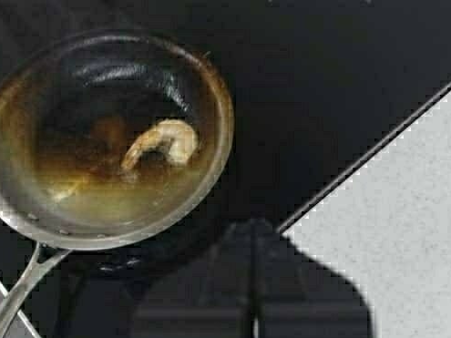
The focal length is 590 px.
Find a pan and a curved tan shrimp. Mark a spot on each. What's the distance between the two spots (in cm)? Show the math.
Pan: pixel (56, 125), depth ~ 45.9 cm
Curved tan shrimp: pixel (172, 137), depth ~ 44.9 cm
Offset across the image ~ 9.4 cm
Depth offset = 45.9 - 44.9 = 1.0 cm
Straight-line distance = sqrt(offset across the image**2 + depth offset**2) = sqrt(9.4**2 + 1.0**2) = 9.5 cm
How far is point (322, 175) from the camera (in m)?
0.443
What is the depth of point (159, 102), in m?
0.464
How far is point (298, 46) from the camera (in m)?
0.492
